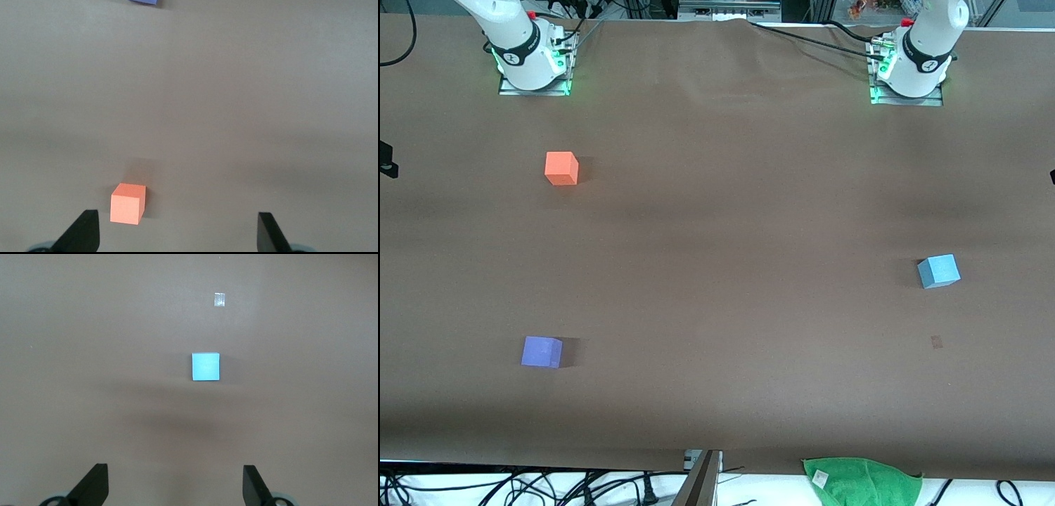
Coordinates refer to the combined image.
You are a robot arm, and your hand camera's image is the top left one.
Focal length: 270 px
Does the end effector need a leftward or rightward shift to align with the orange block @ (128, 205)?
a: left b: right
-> a
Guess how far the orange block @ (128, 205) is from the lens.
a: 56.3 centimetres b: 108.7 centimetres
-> a
